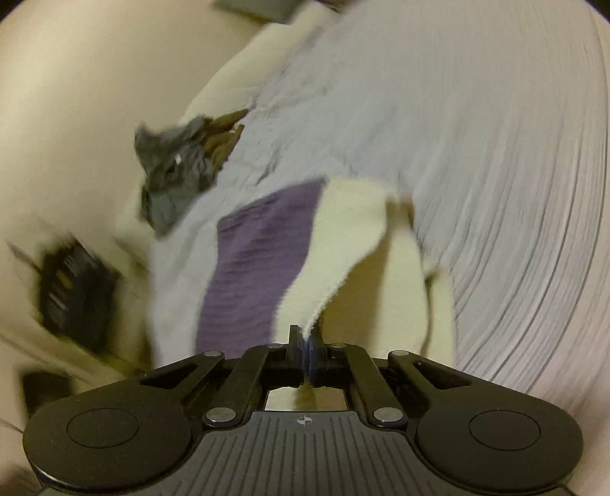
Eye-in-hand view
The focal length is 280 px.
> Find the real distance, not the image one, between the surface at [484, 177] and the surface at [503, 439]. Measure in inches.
The distance is about 7.8 inches.
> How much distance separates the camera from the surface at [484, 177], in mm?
The surface at [484, 177] sits about 180 millimetres away.
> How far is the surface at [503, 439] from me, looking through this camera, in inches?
Approximately 1.6 inches.
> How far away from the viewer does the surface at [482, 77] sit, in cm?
Looks like 20.8 centimetres.
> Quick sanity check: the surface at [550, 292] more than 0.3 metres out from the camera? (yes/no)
No
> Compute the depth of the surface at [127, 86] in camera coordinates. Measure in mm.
It's roughly 874 millimetres from the lens.
